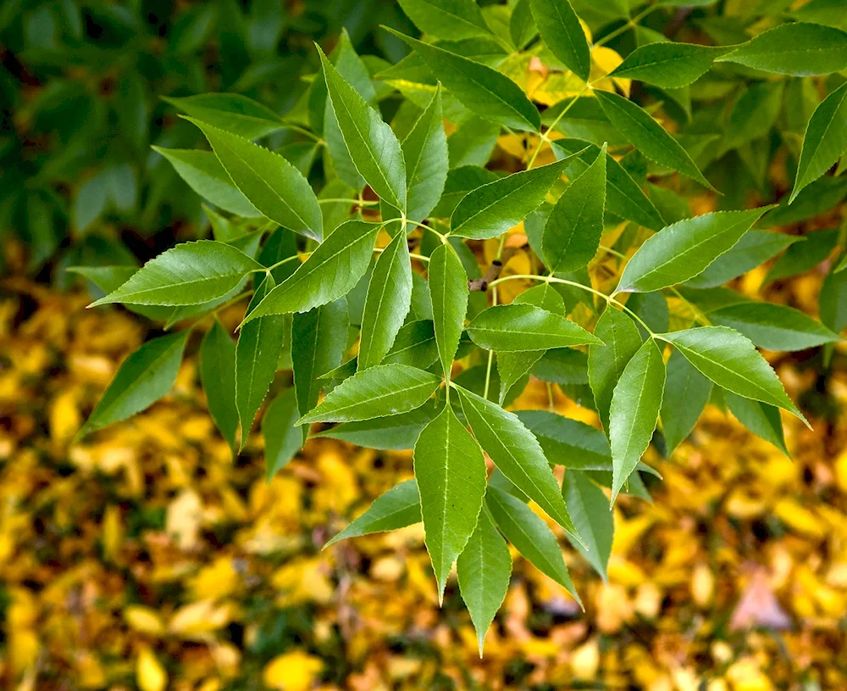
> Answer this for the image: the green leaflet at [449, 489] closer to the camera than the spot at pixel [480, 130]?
yes
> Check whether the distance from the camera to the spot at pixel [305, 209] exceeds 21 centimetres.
yes
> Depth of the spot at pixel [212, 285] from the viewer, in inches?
I'd estimate 19.9 inches.
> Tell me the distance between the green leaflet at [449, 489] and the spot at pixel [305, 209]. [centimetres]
I get 14.8 centimetres.
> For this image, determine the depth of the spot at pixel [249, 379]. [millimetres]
I'd estimate 529 millimetres.
